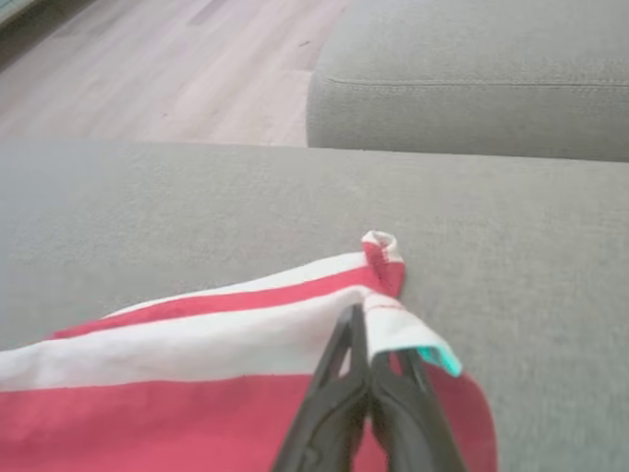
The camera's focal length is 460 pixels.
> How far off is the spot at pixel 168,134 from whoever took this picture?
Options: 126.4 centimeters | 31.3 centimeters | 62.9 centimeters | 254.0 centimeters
126.4 centimeters
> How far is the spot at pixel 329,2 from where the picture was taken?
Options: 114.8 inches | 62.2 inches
62.2 inches
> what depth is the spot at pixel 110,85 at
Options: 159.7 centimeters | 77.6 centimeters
159.7 centimeters
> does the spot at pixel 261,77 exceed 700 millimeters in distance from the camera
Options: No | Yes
Yes
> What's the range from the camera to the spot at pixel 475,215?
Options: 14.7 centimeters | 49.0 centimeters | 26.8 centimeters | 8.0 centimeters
26.8 centimeters
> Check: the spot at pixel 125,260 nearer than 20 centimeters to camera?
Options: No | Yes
No
